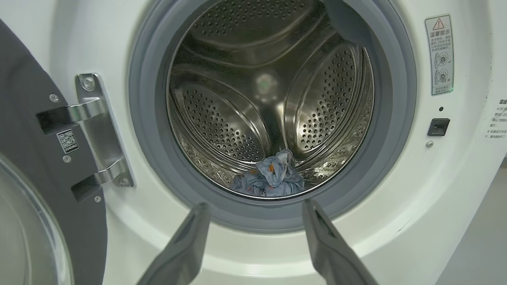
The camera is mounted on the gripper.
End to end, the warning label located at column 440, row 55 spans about 0.083 meters.
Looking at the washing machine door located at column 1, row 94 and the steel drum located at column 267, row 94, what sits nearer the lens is the washing machine door.
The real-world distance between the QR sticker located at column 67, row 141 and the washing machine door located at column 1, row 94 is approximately 0.065 meters.
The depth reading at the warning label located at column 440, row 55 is 0.242 meters.
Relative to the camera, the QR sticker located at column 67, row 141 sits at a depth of 0.216 meters.
